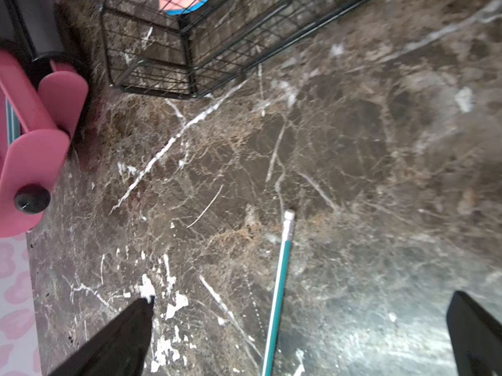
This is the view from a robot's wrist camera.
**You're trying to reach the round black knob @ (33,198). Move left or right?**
For the round black knob @ (33,198), it's left.

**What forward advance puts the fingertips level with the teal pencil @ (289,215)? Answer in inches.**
The teal pencil @ (289,215): 3.7 in.

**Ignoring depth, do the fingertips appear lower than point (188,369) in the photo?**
No.

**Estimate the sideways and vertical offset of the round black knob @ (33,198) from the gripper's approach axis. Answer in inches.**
The gripper should go 11.1 in to the left and 3.3 in down.

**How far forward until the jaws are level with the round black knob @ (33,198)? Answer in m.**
About 0.187 m, forward only.

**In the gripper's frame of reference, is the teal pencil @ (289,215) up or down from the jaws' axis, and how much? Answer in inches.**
The up/down move of the end effector in its own frame that lines it up with the teal pencil @ (289,215) is 1.3 in down.

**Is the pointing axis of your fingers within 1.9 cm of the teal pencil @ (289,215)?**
No.

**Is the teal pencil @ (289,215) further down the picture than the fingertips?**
No.

